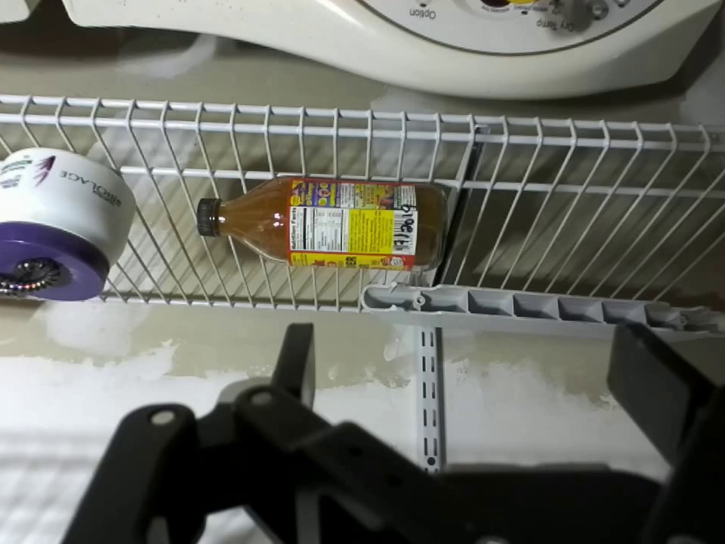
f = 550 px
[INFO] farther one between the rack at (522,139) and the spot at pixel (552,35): The spot at pixel (552,35).
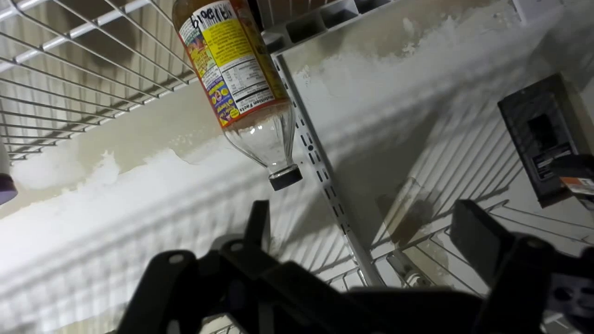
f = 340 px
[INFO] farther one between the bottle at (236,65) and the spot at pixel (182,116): The spot at pixel (182,116).
